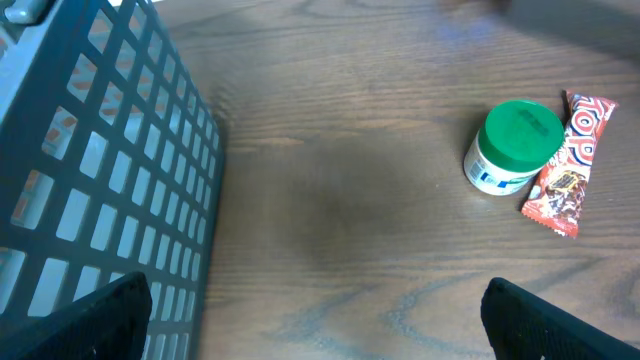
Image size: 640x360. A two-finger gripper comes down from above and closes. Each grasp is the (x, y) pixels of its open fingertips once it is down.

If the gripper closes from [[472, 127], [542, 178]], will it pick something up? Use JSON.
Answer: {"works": true}

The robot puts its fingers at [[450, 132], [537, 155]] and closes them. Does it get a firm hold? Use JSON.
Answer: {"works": false, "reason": "finger_hits_object"}

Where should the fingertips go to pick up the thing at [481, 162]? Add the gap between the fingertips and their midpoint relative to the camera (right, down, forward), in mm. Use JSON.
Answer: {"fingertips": [[471, 123], [554, 171]], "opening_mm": 88, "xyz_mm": [184, -33, 316]}

